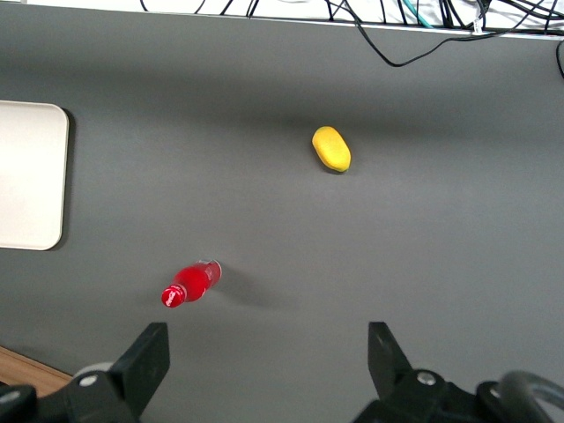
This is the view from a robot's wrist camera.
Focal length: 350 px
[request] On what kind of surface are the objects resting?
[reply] They are resting on a plain, smooth gray surface.
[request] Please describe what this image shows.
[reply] The image shows a small red bottle, a yellow object resembling a mango or lemon, and part of a pale tray on a gray surface, with black gripper parts at the lower edge and cables along the top.
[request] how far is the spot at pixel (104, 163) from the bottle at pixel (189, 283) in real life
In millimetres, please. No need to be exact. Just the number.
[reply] 303
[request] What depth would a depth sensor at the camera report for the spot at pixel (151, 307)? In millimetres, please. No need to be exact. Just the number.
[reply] 652
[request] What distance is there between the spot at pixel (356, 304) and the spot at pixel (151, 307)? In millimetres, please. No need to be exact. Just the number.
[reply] 380
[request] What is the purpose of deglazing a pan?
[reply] Deglazing uses liquid to loosen the browned bits from the pan, often to make a sauce.
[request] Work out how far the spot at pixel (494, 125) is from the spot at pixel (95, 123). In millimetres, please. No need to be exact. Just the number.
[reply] 721
